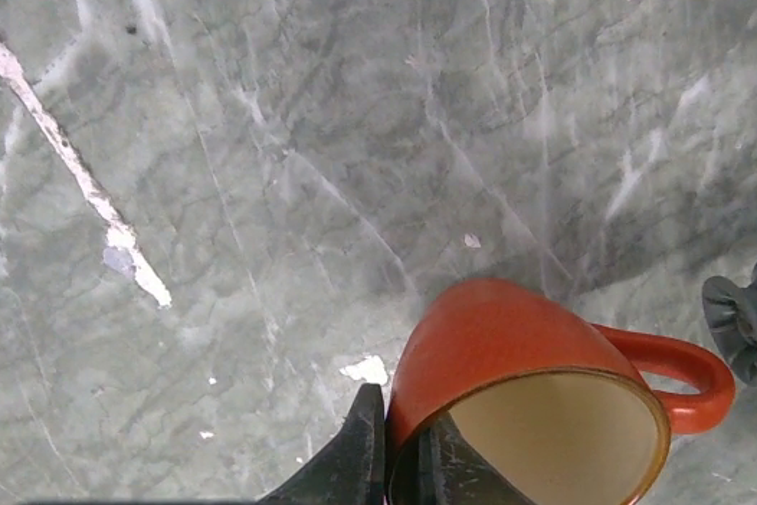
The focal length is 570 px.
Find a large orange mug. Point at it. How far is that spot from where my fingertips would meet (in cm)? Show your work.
Where the fingertips would meet: pixel (416, 398), depth ≈ 14.9 cm
Large orange mug: pixel (543, 387), depth ≈ 13.5 cm
Forward = object depth - fingertip depth = 13.5 - 14.9 = -1.4 cm
Right of the fingertips ≈ 3.0 cm
Down from the fingertips ≈ -0.4 cm
Straight-line distance = √(forward² + right² + down²) = √((-1.4)² + 3.0² + (-0.4)²) = 3.3 cm
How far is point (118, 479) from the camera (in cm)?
20.6
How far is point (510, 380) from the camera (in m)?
0.11
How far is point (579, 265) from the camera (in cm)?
16.4
